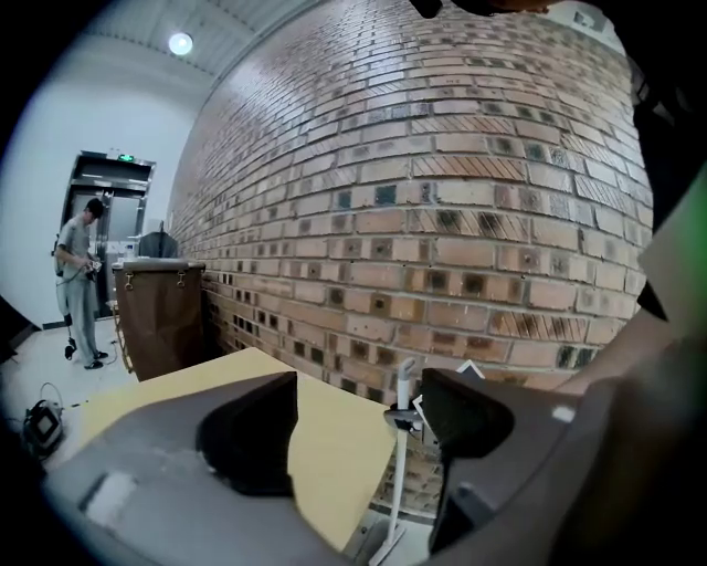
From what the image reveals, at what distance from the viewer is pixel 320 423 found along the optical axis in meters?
0.297

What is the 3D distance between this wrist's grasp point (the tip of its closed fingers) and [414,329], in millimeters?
250

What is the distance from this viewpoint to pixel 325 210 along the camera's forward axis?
1.333 feet

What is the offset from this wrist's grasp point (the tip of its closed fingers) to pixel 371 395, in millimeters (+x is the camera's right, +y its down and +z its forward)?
(28, 229, 272)

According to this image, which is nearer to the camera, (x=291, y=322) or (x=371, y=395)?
(x=371, y=395)

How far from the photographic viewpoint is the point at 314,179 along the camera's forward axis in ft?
1.363

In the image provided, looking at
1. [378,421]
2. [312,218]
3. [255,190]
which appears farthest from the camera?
[255,190]

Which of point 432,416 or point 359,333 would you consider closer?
point 432,416

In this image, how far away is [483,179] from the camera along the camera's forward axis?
0.247 m

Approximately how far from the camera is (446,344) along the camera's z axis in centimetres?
30.3

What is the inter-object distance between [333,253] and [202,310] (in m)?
1.015

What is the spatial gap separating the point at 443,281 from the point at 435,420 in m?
0.281

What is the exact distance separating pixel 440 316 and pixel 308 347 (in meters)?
0.363

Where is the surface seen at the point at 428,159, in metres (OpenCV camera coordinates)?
(0.150, -0.268, 0.289)

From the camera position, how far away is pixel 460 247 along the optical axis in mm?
282

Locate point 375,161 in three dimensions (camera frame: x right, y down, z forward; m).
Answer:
(0.041, -0.292, 0.339)

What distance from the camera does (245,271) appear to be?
0.588 metres

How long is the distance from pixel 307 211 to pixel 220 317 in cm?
78.4

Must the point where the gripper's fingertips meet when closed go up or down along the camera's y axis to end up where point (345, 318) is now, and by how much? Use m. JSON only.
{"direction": "down", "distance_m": 0.028}

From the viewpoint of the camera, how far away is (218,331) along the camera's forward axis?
783mm

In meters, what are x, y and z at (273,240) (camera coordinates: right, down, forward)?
(-0.275, -0.148, 0.501)

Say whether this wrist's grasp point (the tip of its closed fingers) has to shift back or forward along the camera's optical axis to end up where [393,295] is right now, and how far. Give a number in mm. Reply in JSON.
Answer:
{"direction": "forward", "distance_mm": 235}

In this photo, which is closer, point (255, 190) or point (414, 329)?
point (414, 329)

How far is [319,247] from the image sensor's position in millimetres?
419

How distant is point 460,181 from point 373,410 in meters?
0.541

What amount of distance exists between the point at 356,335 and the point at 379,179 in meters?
0.368

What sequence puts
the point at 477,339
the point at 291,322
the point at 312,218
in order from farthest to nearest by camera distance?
the point at 291,322, the point at 312,218, the point at 477,339
